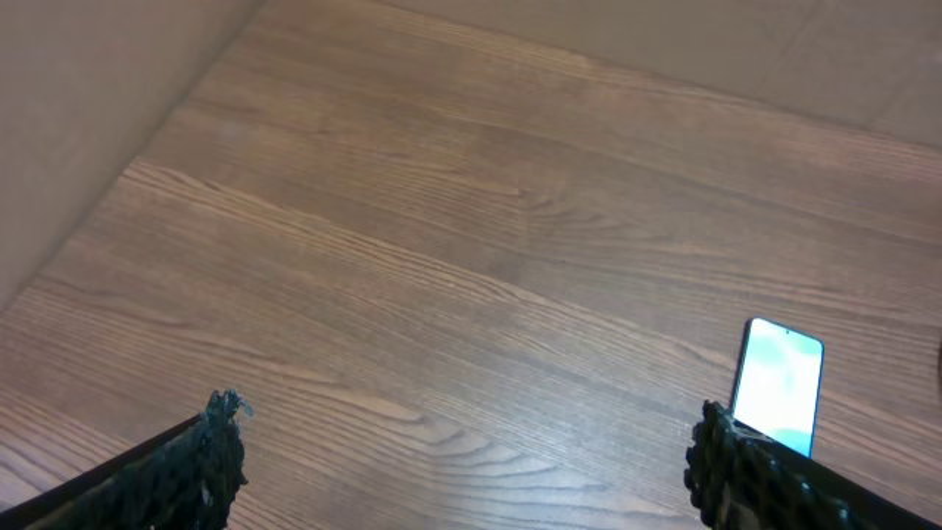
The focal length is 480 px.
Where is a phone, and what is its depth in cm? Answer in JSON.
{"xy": [783, 354], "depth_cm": 48.8}
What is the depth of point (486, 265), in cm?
53.6
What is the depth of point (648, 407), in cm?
47.1
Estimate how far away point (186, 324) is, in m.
0.503
